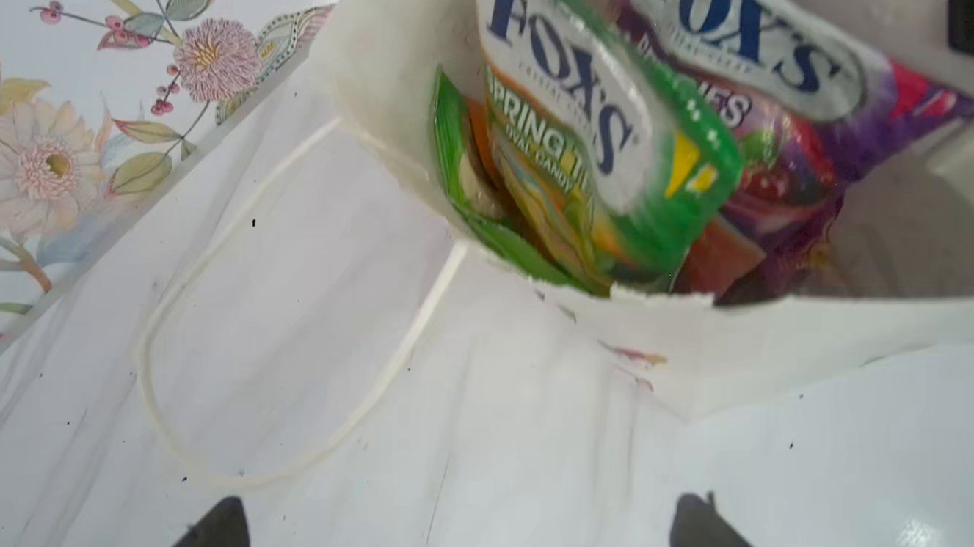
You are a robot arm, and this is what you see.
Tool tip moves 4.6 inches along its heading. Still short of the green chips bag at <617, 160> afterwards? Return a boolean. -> false
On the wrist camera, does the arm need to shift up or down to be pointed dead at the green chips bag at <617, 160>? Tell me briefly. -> The gripper should go up.
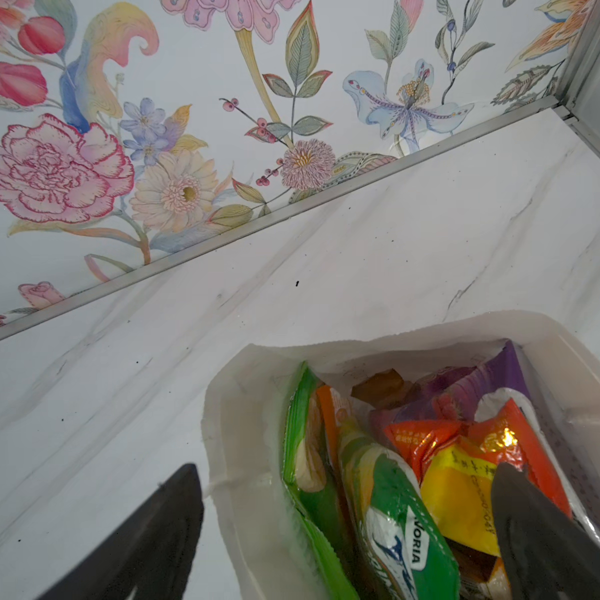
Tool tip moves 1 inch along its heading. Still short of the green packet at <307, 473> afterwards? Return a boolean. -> true
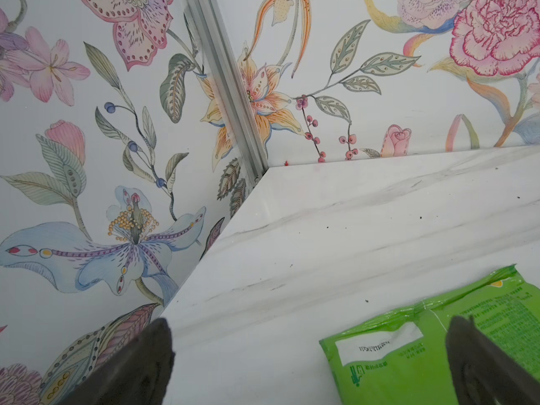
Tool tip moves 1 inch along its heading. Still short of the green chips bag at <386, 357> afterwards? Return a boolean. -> true
